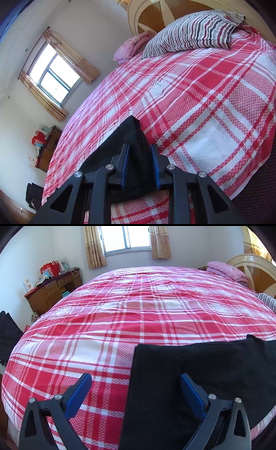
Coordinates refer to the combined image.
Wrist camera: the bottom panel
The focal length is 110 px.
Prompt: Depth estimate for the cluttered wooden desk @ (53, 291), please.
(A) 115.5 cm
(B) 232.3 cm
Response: (A)

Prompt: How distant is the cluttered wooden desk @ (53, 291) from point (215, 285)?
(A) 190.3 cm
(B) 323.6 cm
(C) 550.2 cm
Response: (A)

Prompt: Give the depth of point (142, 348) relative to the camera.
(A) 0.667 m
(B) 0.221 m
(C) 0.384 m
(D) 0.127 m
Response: (D)

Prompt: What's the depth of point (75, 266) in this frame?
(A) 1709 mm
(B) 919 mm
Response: (A)

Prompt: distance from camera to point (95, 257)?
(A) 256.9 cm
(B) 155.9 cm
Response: (B)

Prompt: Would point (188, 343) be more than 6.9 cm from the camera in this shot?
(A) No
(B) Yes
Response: (B)

